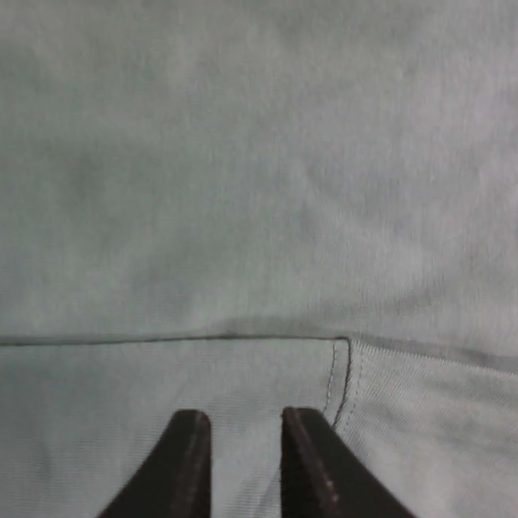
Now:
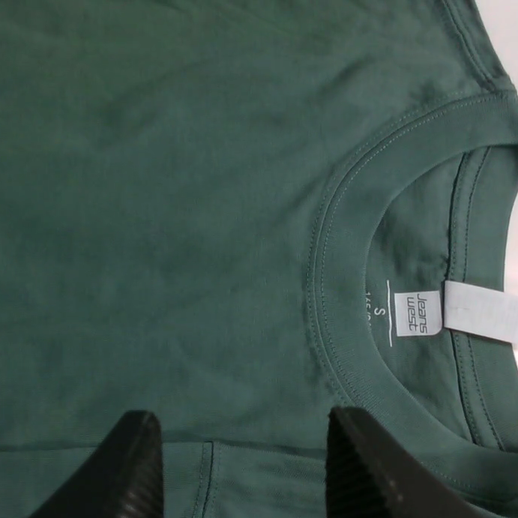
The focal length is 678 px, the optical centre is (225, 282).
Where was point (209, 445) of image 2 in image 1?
[344, 346]
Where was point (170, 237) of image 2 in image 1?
out of view
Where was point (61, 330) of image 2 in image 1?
[100, 133]
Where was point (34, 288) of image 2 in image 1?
[49, 53]
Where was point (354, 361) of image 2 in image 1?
out of view
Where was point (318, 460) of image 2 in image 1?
out of view
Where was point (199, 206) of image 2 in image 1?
out of view
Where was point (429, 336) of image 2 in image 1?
out of view
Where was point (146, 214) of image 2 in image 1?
out of view
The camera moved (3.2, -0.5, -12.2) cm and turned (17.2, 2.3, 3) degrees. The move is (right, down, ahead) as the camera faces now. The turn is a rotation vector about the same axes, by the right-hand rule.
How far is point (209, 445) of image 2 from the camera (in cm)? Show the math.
In image 1: (344, 346)
Lens distortion: small
Without the rotation = (344, 346) rotated by (-17.2, -2.3, -3) degrees = (333, 557)
Shift in x = 333 − 209 = 124 px
Pixels from centre = 333 − 225 = 108 px
Depth = (focal length × move right − pixels from centre × move ahead) / shift = (678 × 3.2 − 108 × (-12.2)) / 124 = (2169.6 − (-1317.6)) / 124 = 3487.2 / 124 = 28.1 cm
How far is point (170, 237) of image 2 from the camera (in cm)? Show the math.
In image 1: out of view, so can't triangulate
Depth ≈ 29.5 cm
